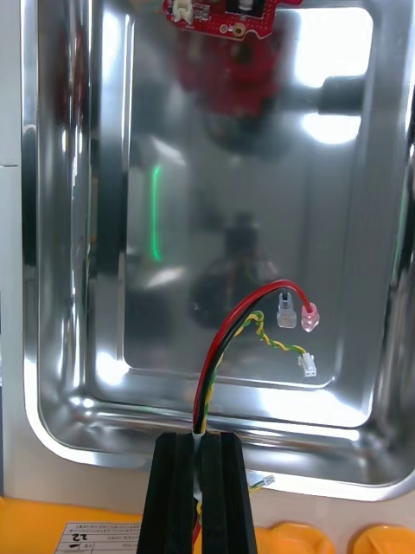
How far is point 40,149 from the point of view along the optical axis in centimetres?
20.5

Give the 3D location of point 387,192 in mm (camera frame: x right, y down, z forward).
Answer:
(117, -52, 211)

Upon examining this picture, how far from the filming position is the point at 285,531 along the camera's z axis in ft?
0.792

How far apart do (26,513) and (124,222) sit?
0.230 metres

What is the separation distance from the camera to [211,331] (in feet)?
0.769

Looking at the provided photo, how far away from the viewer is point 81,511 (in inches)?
10.16

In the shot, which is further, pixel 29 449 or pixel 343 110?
pixel 29 449

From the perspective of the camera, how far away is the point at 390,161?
0.208 meters

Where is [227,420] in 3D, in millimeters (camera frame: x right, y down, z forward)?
(20, 101, 240)

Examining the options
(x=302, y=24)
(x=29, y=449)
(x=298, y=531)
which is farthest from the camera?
(x=29, y=449)

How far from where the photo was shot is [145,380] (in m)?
0.244

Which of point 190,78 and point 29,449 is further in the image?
point 29,449

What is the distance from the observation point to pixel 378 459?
21.5cm

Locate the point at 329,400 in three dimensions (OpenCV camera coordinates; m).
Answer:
(0.088, 0.084, 0.231)

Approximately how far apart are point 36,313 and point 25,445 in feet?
0.392

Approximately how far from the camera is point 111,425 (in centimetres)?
24.0

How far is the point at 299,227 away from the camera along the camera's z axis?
0.719ft

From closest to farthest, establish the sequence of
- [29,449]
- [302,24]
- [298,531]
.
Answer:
[302,24]
[298,531]
[29,449]

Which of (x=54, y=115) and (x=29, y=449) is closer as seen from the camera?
(x=54, y=115)

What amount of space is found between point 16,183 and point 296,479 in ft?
0.875

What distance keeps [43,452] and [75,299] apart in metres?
0.126

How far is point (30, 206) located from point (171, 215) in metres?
0.087

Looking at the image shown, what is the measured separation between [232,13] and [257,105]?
6.3 cm
